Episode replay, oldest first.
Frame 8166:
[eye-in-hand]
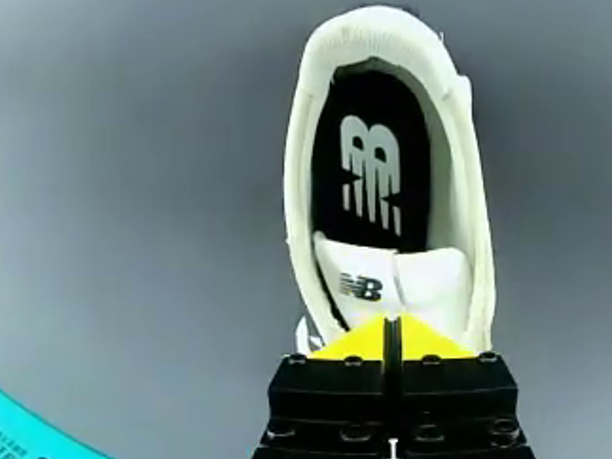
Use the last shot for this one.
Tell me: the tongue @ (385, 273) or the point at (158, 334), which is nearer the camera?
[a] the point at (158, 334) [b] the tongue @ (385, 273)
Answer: b
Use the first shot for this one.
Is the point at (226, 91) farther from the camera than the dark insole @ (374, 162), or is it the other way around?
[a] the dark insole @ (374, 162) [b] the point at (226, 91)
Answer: b
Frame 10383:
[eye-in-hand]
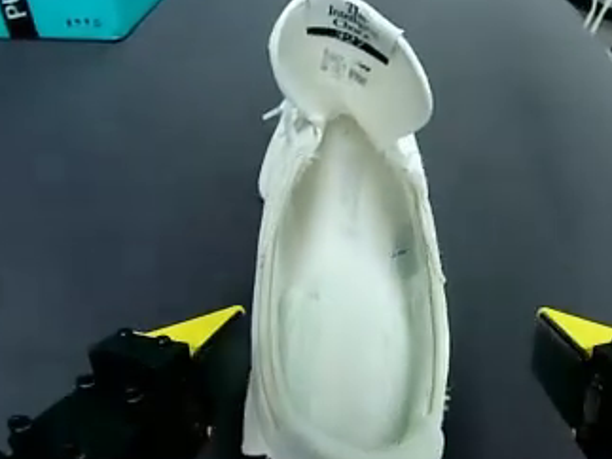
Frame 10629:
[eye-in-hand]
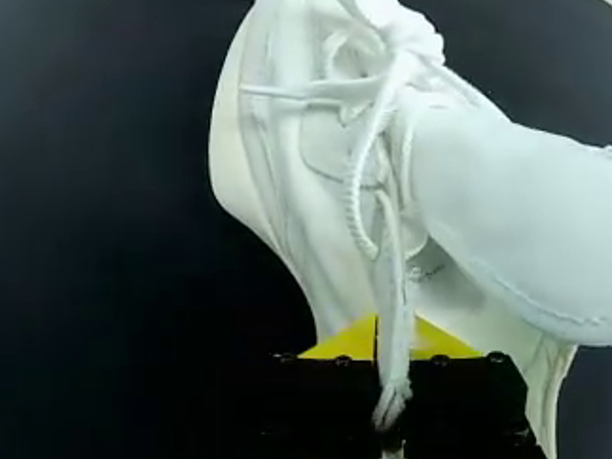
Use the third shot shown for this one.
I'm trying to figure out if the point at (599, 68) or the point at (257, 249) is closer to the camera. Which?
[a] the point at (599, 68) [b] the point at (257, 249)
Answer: b
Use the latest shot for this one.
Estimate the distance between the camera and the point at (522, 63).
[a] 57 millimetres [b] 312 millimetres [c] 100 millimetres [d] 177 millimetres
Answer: b
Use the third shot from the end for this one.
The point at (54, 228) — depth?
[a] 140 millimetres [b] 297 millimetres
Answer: b
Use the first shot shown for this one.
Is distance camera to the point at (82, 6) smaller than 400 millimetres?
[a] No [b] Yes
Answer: b
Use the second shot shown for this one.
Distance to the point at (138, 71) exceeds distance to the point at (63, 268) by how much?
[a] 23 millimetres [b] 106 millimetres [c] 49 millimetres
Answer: b
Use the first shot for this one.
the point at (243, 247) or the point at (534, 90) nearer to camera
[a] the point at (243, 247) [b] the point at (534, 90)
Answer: b
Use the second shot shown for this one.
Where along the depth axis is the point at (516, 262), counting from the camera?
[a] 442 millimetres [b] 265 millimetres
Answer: b
